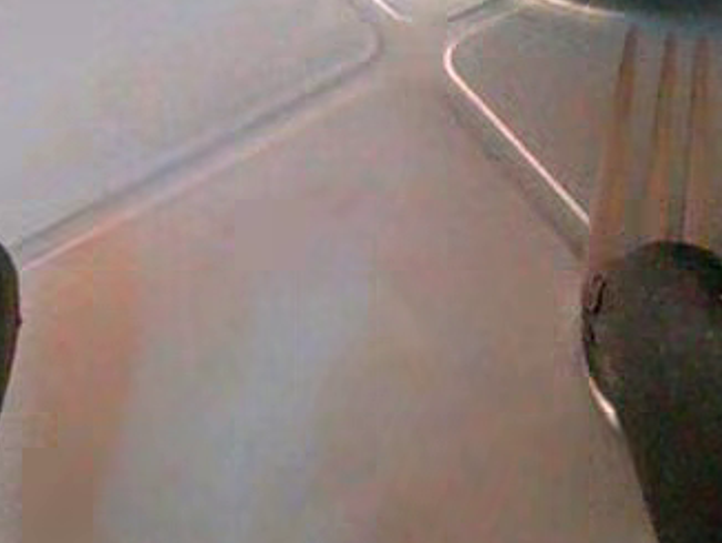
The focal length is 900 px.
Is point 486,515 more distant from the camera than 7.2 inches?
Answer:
No.
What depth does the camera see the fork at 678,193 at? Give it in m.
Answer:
The fork at 678,193 sits about 0.127 meters away.
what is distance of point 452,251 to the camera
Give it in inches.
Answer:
I'd say 4.8 inches.
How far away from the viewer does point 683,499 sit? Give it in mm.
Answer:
Its depth is about 88 millimeters.
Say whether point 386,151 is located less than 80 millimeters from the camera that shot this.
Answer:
No.
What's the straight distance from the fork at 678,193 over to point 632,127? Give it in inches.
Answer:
Looks like 0.5 inches.
